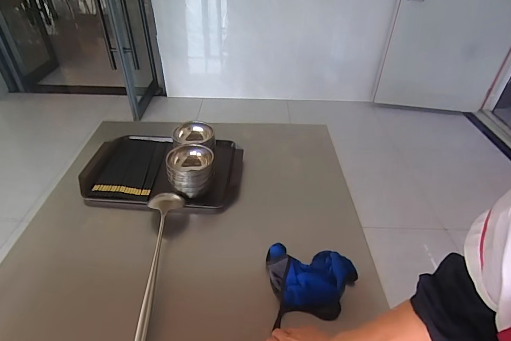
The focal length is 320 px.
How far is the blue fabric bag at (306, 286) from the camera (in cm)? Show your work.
Endpoints: (268, 275), (358, 275)
Physical span ≈ 18.4 cm
Apparent span = 358 − 268 = 90 px
Depth = focal length × physical span ÷ apparent span = 320 × 18.4 ÷ 90 = 65.4 cm
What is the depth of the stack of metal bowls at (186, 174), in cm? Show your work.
Endpoints: (189, 144), (189, 198)
Physical span ≈ 13.8 cm
Apparent span = 198 − 144 = 54 px
Depth = focal length × physical span ÷ apparent span = 320 × 13.8 ÷ 54 = 81.8 cm
